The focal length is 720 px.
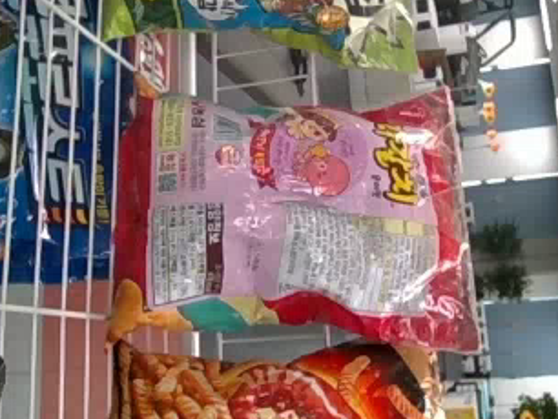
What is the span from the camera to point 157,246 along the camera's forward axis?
0.389 metres

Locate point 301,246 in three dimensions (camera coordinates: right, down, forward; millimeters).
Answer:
(13, 20, 402)

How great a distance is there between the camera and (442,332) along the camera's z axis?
1.410 feet

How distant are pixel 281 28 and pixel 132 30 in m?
0.095

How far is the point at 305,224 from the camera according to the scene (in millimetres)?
404

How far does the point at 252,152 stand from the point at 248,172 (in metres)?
0.013

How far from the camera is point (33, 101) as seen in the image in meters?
0.455

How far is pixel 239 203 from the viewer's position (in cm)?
39.7

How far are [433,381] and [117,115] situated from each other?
0.264 metres

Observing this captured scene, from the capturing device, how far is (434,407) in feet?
1.430

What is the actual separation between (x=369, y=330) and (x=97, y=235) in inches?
7.38

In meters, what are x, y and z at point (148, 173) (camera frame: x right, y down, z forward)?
(-0.073, -0.020, 0.405)

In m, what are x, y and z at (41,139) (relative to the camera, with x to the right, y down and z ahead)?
(-0.151, -0.045, 0.456)

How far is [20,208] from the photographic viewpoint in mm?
449

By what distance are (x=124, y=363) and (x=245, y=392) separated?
7.0cm

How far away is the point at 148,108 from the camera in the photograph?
0.422 meters

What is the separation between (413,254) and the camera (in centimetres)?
42.5

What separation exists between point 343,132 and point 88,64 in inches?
6.90
